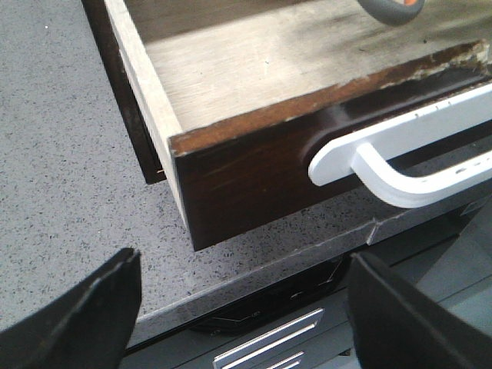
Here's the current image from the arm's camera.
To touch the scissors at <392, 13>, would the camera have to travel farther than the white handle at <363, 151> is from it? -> Yes
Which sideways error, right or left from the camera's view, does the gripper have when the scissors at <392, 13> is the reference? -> Left
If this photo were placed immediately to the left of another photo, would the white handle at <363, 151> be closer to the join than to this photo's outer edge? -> Yes
